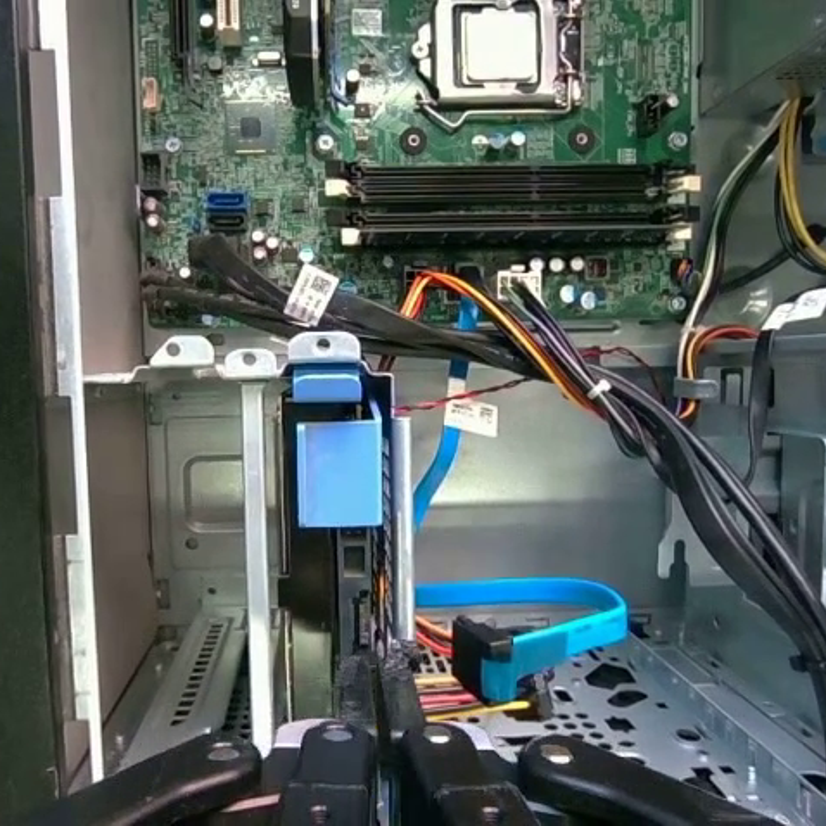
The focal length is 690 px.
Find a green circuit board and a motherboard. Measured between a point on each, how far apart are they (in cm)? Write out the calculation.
Green circuit board: pixel (204, 144), depth ≈ 29.6 cm
Motherboard: pixel (374, 139), depth ≈ 29.8 cm
Difference in the image plane ≈ 7.4 cm
Depth difference = 29.8 - 29.6 = 0.2 cm
Total distance = √(difference in the image plane² + depth difference²) = √(7.4² + 0.2²) = 7.4 cm
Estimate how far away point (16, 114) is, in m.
0.143
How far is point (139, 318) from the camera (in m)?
0.300
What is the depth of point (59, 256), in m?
0.152
